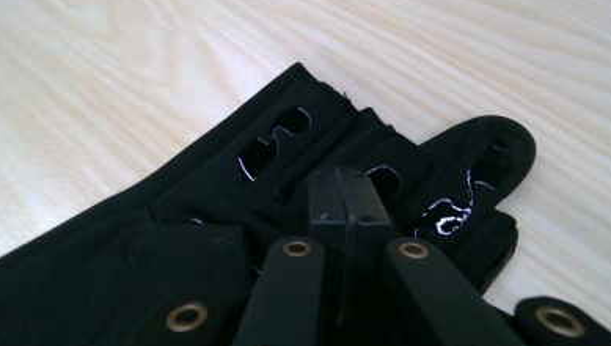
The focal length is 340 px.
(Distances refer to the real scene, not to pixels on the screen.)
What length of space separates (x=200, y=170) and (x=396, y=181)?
0.062m

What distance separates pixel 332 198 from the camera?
0.084m

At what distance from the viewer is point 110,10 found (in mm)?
159

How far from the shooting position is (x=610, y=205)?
12.3 centimetres

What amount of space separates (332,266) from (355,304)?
1.0 centimetres

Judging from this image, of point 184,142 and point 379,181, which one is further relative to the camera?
point 184,142

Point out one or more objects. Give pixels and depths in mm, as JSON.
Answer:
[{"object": "glove", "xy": [204, 216], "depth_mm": 103}]

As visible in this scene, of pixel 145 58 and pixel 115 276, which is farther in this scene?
pixel 145 58

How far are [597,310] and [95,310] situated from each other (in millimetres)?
152

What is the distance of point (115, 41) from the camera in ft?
0.499

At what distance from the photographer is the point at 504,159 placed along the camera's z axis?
0.103m

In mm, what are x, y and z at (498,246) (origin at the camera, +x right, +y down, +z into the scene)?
(53, 20, 94)

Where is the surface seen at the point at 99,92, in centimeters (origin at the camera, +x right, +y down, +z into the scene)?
(-8.7, -3.4, 14.3)

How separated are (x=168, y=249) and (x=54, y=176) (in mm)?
70

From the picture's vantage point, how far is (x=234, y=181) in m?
0.107

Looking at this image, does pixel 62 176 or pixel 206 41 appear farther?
pixel 206 41

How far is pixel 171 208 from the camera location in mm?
104

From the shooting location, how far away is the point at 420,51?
148 mm
